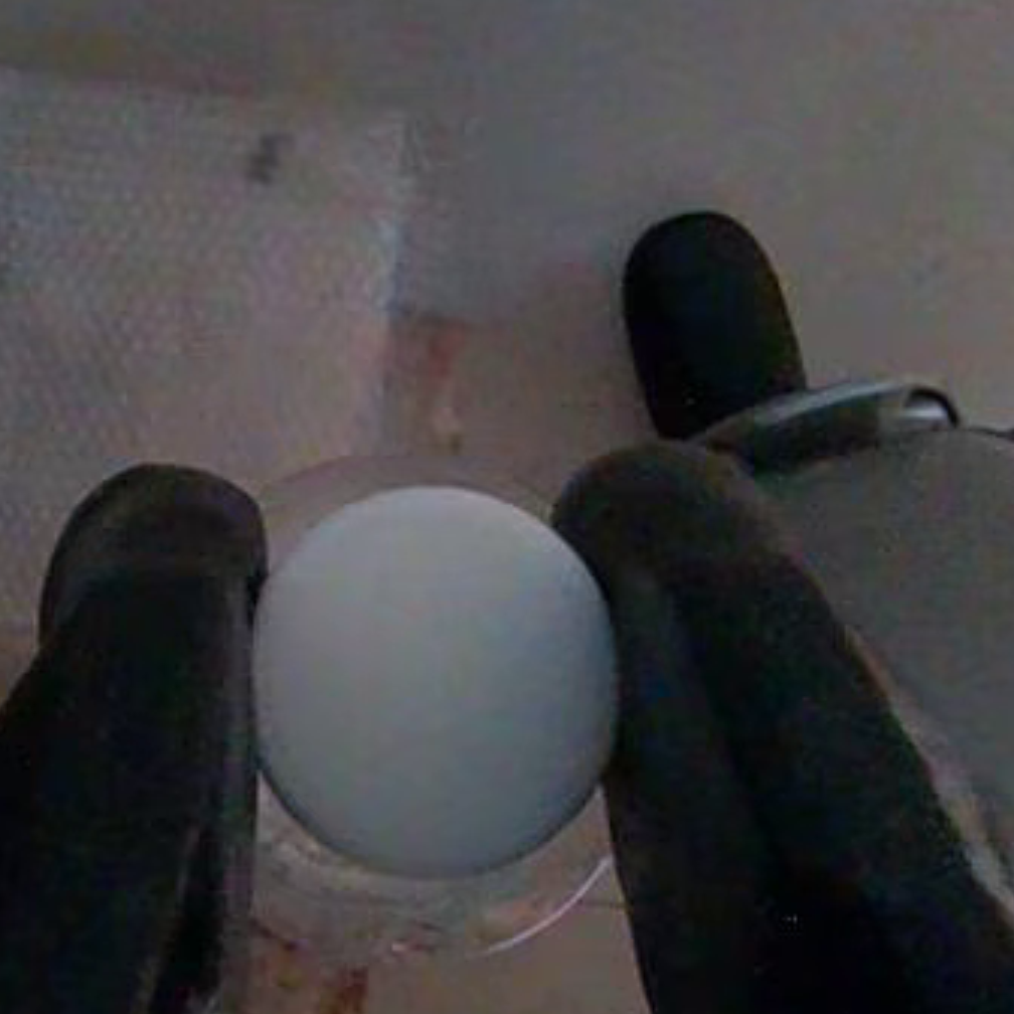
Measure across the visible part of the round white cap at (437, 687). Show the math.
True size ≈ 2.7 cm
Opposite edges: (437, 487), (437, 876)
Size in pixels = 876 - 487 = 389 px
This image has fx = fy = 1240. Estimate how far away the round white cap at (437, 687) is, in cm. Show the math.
Depth = focal length × true size / size in pixels = 1240 × 2.7 / 389 = 8.6 cm
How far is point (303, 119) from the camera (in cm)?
57.9
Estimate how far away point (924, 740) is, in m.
0.064
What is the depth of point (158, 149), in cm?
58.5
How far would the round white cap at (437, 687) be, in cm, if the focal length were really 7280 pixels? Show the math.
Depth = focal length × true size / size in pixels = 7280 × 2.7 / 389 = 50.5 cm
